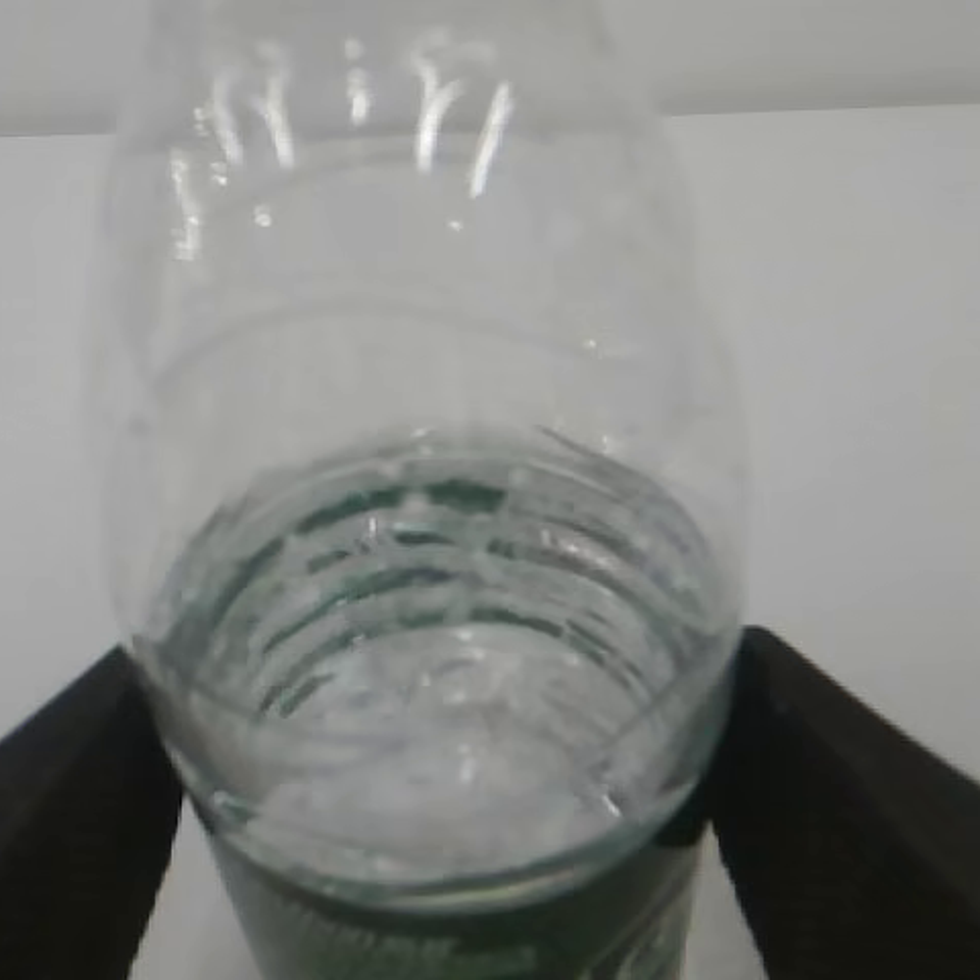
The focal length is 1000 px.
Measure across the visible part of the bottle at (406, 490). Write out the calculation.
Real size ≈ 15.9 cm
Opposite edges: (105, 490), (742, 490)
Size in pixels = 742 - 105 = 637 px
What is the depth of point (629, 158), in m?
0.382
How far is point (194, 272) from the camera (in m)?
0.340
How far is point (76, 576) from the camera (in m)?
0.235
